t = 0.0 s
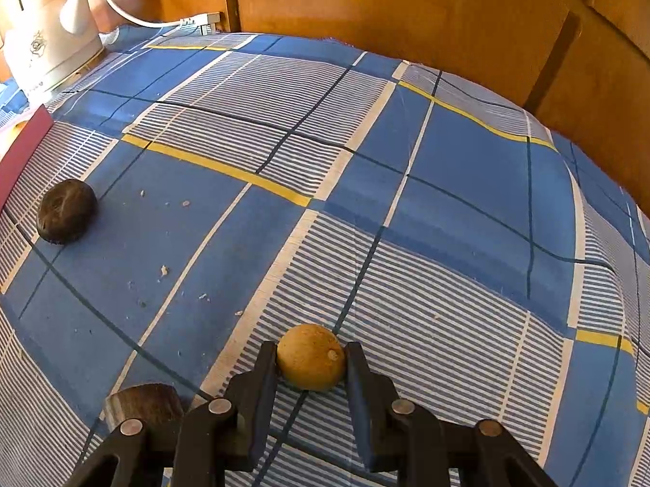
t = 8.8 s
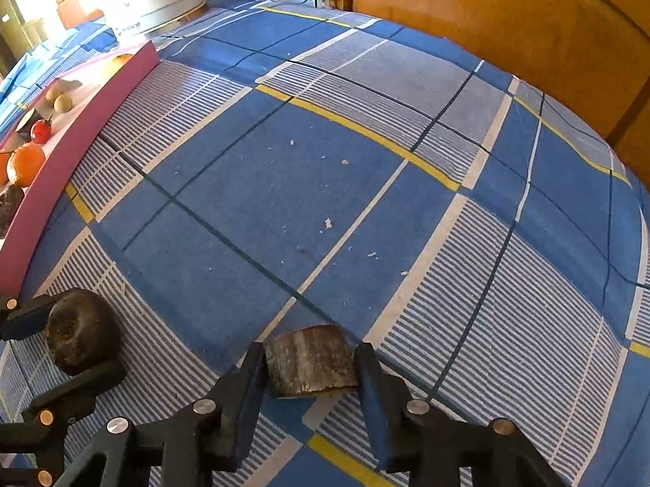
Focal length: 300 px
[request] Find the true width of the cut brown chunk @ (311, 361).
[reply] 33 millimetres
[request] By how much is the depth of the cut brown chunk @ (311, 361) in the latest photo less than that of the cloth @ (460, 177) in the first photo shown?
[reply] 69 millimetres
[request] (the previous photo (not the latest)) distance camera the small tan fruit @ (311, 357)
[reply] 105 millimetres
